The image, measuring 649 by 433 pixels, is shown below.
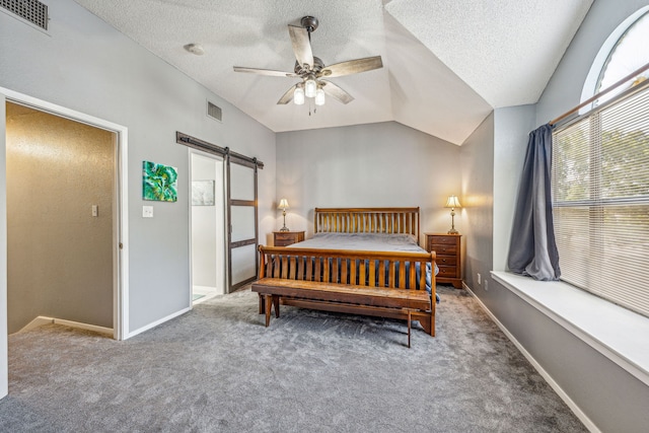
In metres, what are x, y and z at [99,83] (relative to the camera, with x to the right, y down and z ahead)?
(-2.09, -1.24, 2.46)

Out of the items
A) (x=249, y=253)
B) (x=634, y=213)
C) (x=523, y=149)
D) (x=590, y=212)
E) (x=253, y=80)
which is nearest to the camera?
(x=634, y=213)

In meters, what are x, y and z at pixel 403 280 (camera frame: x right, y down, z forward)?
(0.81, 0.66, 2.74)

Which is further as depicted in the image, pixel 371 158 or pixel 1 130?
pixel 371 158

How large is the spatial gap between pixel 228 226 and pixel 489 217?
365 cm

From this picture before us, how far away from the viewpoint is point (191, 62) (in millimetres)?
3156

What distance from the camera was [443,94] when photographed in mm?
3279

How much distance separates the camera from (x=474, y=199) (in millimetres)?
3881

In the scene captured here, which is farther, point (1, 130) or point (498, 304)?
point (498, 304)

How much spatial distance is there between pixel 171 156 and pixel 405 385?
339cm

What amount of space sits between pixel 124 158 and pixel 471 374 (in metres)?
3.67

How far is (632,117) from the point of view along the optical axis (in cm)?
168

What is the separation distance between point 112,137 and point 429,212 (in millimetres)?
4811

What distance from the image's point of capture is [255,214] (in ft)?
16.3

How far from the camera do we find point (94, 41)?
2.42 metres

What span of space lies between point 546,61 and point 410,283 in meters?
2.44

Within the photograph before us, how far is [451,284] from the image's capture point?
4.48 m

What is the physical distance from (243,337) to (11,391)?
5.27 feet

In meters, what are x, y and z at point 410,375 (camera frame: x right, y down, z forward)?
(0.66, 1.23, 2.04)

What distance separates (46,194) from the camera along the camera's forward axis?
9.92 feet

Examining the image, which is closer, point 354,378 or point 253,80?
point 354,378

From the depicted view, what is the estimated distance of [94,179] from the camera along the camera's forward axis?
2.81 meters

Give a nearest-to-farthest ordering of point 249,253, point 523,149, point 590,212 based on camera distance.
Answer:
point 590,212 < point 523,149 < point 249,253
